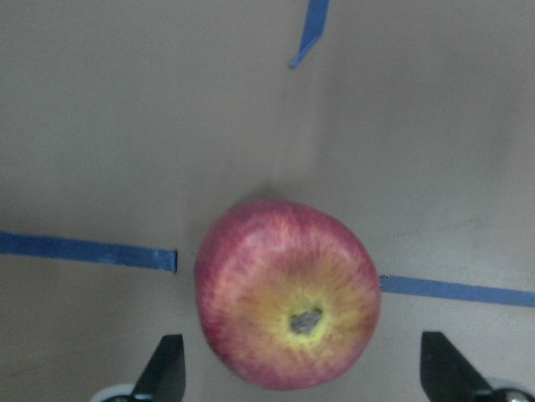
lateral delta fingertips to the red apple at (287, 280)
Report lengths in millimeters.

Left: 6 mm

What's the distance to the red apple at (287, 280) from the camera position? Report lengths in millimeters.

143 mm

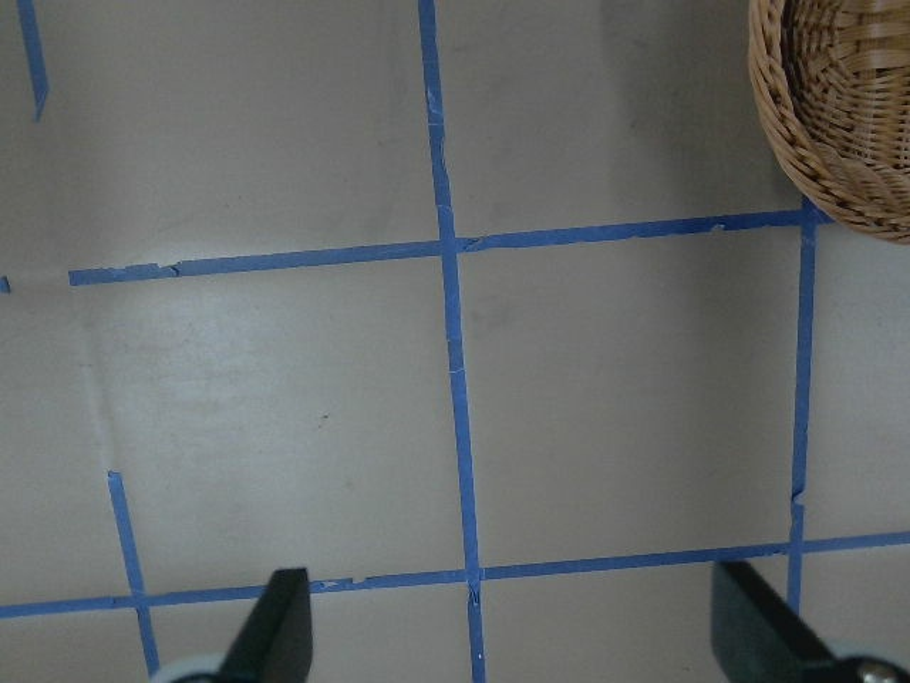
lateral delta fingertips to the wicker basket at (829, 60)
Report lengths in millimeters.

Right: 211 mm

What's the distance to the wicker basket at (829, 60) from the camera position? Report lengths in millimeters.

397 mm

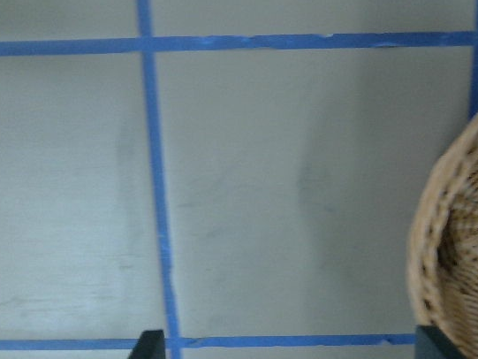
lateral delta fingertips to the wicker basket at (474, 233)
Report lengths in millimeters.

Right: 150 mm

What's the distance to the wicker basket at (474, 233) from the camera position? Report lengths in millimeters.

308 mm

